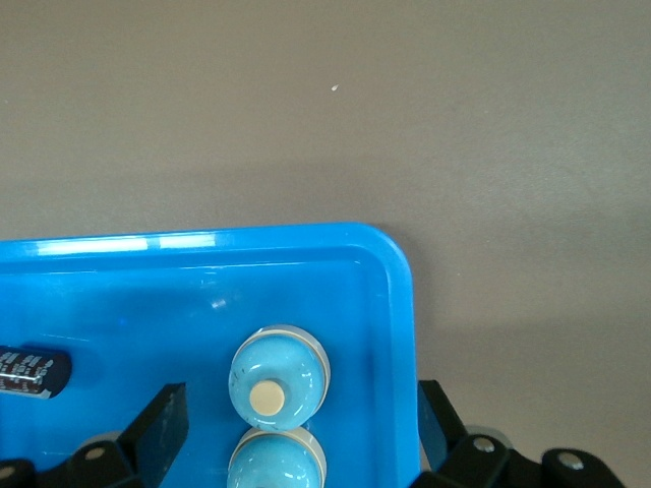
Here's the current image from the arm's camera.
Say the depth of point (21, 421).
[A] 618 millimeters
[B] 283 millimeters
B
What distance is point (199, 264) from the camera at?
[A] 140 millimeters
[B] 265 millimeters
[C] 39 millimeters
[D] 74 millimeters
B
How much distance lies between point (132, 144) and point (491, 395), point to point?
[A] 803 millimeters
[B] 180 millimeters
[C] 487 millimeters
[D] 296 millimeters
D
